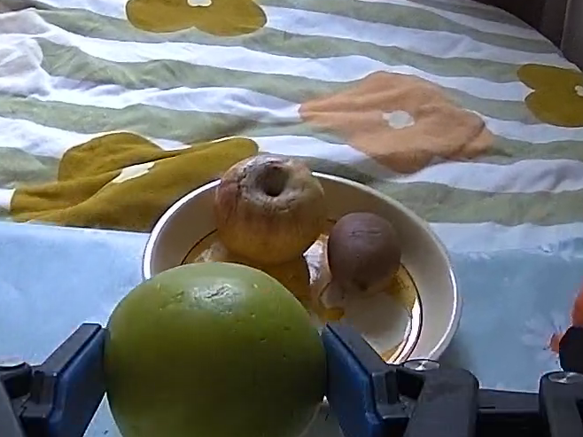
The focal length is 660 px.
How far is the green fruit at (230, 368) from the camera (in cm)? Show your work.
Real size ≈ 4.5 cm
Endpoints: (106, 379), (325, 361)
Size in pixels = √((325 - 106)² + (379 - 361)²) = 220 px
Depth = focal length · real size / size in pixels = 660 · 4.5 / 220 = 13.5 cm
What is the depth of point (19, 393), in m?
0.10
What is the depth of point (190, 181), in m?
0.78
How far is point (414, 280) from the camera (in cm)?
43.2
